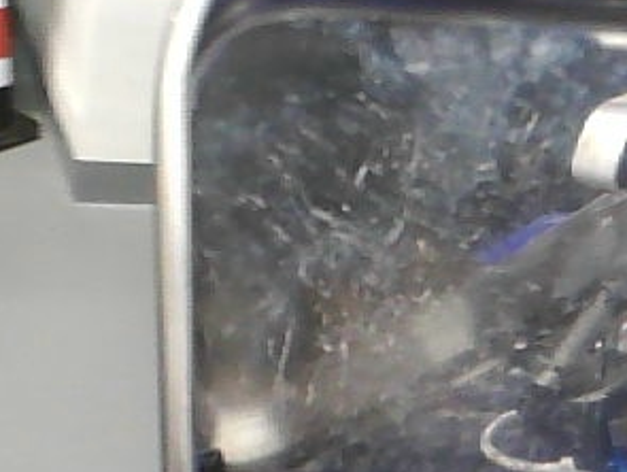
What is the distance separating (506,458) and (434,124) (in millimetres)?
61

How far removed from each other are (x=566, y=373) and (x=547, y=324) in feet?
0.033

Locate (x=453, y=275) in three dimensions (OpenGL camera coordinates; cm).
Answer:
(2.4, -0.7, -18.9)

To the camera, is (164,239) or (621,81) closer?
(164,239)

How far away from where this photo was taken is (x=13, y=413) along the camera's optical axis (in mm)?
1615

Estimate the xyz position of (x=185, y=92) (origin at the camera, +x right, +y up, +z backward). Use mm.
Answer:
(-17, 19, -140)

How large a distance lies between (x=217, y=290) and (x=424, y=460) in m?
0.048

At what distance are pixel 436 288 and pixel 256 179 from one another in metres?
0.038

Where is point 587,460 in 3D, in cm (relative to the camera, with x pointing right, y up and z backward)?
(4.9, -4.1, -19.8)

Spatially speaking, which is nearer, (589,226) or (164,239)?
(164,239)

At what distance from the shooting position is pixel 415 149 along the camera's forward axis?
0.186 meters

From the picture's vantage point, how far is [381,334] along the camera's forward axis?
0.600 feet

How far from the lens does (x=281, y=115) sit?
0.582ft

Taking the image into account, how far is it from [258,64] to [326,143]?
1.7 cm

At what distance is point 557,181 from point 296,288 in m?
0.055

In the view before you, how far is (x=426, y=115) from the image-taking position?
7.36 inches

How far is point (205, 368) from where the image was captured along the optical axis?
171mm

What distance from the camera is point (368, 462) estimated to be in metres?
0.181

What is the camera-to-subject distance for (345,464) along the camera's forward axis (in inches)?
7.05

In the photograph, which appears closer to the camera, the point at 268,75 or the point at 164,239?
the point at 164,239

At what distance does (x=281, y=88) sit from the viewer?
17.8 centimetres
